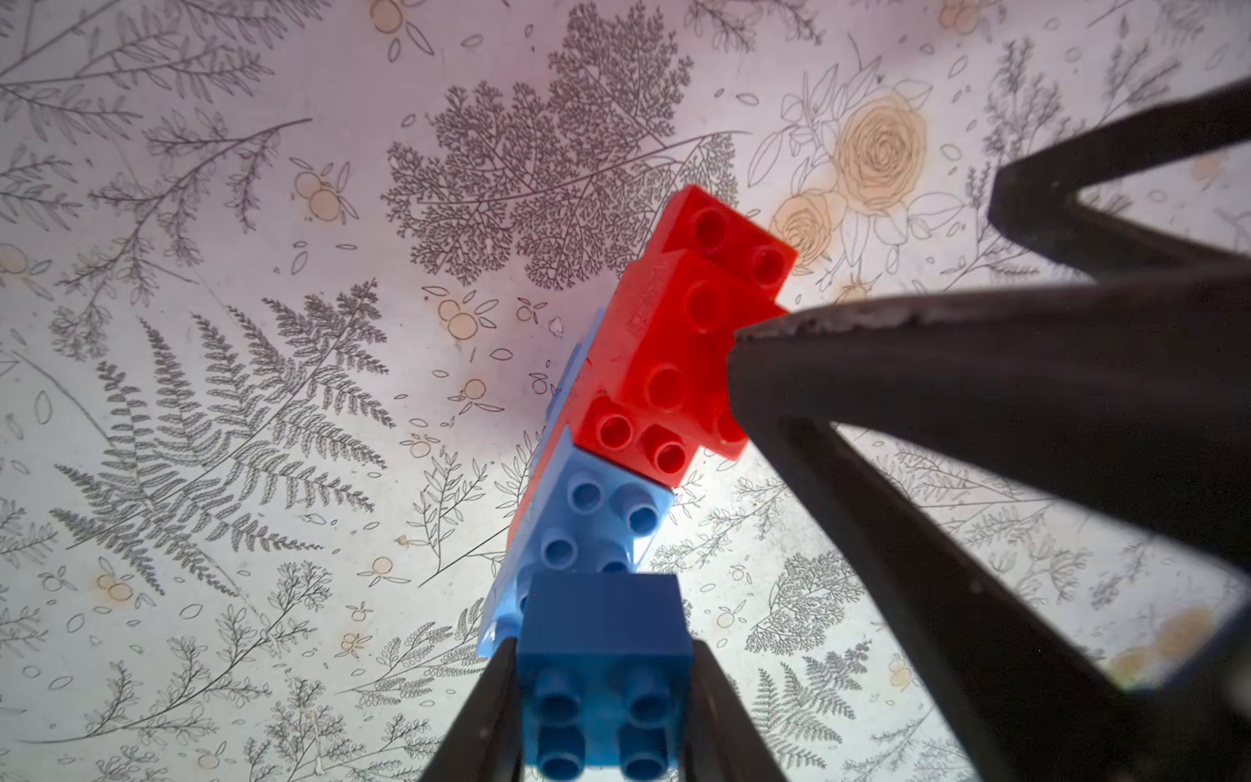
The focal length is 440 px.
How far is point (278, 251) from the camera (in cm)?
14.8
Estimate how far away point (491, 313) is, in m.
0.163
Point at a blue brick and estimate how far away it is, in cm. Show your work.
Position in the image: (606, 653)
Endpoints: (518, 675), (689, 675)
Size in the image = 689 - 518 = 171 px
Real size ≈ 3.0 cm
Distance from the camera = focal length · real size / size in the image = 440 · 3.0 / 171 = 7.7 cm
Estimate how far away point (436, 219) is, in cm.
15.2
